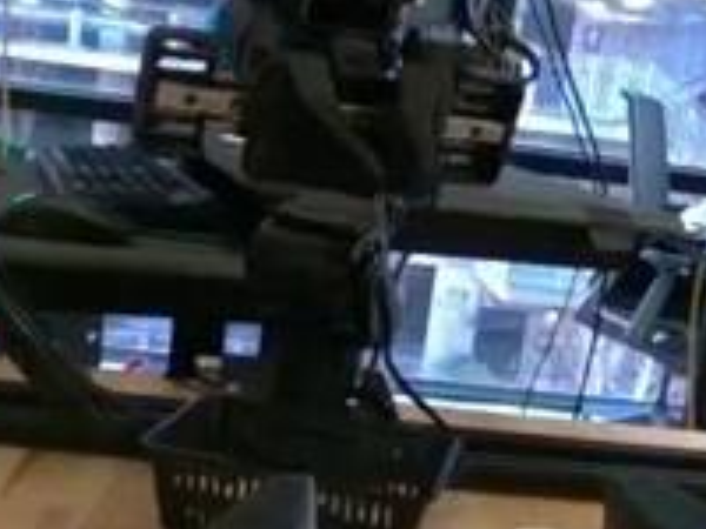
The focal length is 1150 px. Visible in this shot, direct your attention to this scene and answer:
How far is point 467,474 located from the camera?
0.732 metres

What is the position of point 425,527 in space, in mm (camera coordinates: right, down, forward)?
(43, 153, 657)

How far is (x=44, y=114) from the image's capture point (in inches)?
141.33

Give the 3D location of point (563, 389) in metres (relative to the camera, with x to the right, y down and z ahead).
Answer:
(0.650, 0.388, 3.499)

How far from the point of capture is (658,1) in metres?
3.649

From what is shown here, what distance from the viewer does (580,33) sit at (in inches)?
144.04

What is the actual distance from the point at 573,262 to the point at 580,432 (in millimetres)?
347

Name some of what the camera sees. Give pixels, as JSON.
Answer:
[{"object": "small dark basket", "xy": [315, 506]}]

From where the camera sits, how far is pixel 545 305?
3478mm

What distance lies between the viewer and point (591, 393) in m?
3.369

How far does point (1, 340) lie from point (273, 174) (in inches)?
10.87

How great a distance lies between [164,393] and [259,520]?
743mm

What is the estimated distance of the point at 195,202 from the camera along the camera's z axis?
1125mm

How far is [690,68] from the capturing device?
144.55 inches

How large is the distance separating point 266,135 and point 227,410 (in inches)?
9.06
